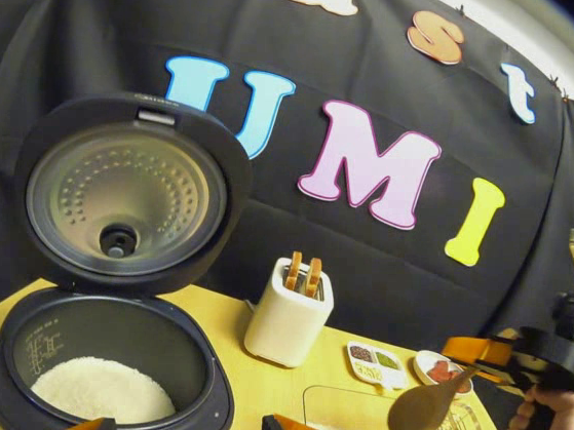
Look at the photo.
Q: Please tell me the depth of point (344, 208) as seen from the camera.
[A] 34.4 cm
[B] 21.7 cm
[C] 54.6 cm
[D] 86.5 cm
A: [D]
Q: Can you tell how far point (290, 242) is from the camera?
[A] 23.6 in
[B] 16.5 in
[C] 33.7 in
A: [C]
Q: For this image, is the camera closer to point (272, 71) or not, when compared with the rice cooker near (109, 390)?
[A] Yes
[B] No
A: [B]
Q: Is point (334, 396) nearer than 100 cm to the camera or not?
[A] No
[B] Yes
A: [B]
